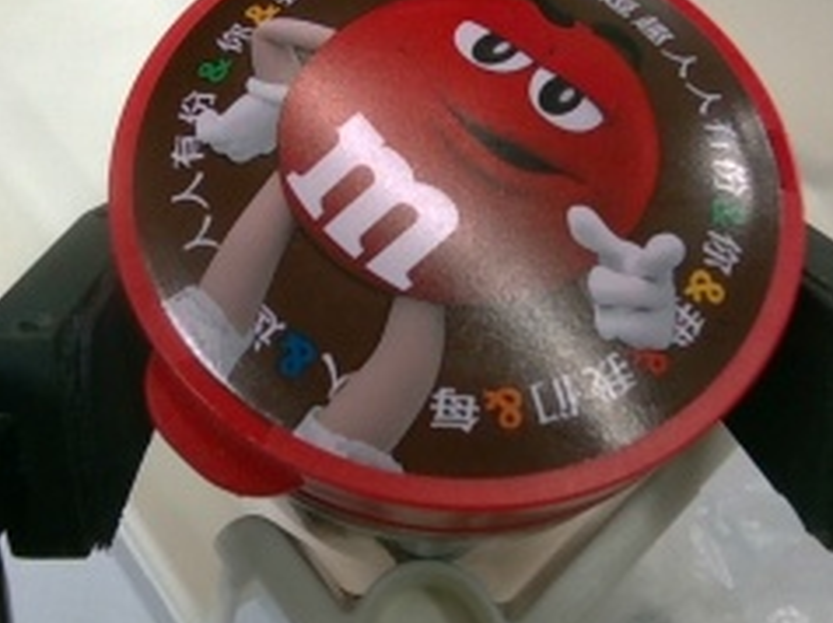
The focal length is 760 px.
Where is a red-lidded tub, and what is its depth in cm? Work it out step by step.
Pixel: (456, 190)
Opposite edges: (124, 276), (794, 165)
Size in the image = sqrt((794 - 124)^2 + (276 - 165)^2) = 679 px
Physical size: about 6.9 cm
Depth = focal length * physical size / size in the image = 760 * 6.9 / 679 = 7.7 cm
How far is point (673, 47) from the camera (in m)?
0.086
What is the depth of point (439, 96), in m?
0.081
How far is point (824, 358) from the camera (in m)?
0.076
